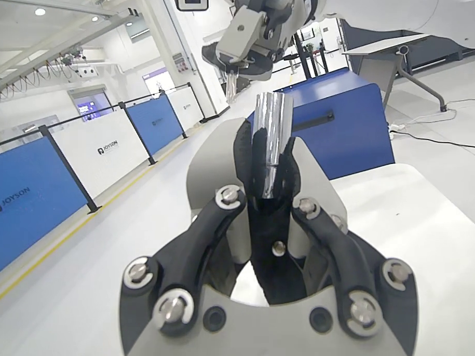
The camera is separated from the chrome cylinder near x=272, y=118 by 12.5 centimeters.
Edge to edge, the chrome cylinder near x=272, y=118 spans 1.6 centimeters.
